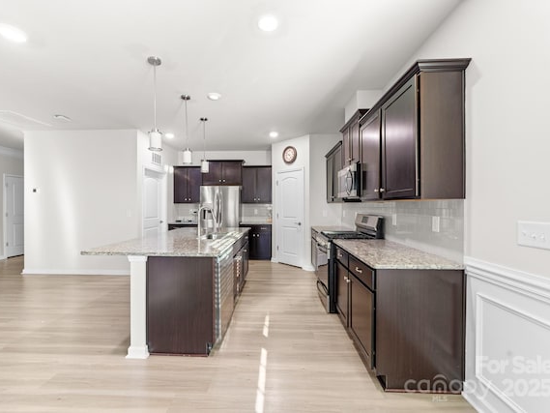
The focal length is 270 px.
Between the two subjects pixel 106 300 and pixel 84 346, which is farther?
pixel 106 300

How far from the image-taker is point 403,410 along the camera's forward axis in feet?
5.66

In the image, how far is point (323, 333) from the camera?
2.73 m

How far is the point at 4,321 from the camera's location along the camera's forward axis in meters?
2.88

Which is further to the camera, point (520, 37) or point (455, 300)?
point (455, 300)

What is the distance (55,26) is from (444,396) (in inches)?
152

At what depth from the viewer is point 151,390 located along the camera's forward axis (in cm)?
186

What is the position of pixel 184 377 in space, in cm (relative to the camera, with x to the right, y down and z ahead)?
(-68, 127, 200)

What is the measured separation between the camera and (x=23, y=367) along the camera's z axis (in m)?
2.09

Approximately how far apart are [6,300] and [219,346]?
129 inches

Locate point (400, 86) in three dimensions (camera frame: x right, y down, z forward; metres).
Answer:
(0.90, -0.87, 2.00)

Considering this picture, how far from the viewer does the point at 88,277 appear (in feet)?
15.4

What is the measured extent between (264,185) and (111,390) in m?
5.05

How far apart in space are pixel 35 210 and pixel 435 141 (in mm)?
6294

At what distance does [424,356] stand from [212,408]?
1425 mm

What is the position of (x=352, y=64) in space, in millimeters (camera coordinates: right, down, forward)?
(749, -1388, 2691)

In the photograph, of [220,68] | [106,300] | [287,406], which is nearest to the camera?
[287,406]

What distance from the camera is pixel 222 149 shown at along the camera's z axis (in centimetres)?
662

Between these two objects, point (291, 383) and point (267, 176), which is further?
point (267, 176)

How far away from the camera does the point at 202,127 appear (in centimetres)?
472

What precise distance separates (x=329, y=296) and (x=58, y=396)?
8.20 feet

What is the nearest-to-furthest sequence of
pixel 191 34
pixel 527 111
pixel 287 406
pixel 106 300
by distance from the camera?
pixel 527 111, pixel 287 406, pixel 191 34, pixel 106 300

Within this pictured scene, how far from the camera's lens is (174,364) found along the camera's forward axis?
2.17 metres
